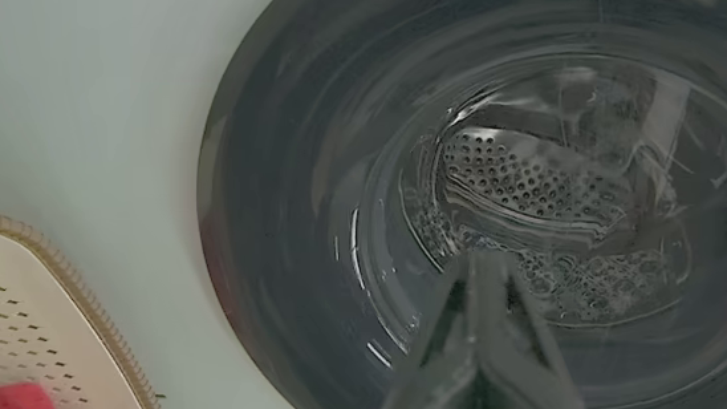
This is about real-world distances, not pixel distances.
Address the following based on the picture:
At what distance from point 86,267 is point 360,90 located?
0.955ft

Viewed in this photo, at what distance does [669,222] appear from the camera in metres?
0.438

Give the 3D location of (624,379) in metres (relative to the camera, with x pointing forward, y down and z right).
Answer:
(0.501, 0.144, 0.214)

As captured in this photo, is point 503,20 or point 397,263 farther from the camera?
point 397,263

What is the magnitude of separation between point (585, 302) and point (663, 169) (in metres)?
0.135

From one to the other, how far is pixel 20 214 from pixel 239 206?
20.3cm

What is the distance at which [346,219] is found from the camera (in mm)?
479

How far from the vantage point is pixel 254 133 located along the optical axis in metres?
0.434

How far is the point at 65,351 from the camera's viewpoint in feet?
1.675

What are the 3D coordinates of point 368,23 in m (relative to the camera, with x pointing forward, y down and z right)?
(0.388, -0.105, 0.004)

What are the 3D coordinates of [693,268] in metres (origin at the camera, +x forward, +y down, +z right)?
(0.443, 0.047, 0.242)

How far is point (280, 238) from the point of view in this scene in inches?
18.63

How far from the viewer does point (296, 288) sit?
0.491 metres

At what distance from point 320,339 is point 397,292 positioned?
0.070 m

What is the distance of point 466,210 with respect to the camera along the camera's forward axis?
49.7cm

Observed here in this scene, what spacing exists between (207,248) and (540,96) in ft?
0.842

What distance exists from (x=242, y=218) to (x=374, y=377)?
0.554 feet

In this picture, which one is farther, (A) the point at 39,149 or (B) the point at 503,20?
(A) the point at 39,149

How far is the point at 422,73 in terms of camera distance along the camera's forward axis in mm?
413

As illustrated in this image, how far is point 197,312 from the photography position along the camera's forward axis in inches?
21.89

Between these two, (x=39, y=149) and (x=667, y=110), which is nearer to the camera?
(x=667, y=110)
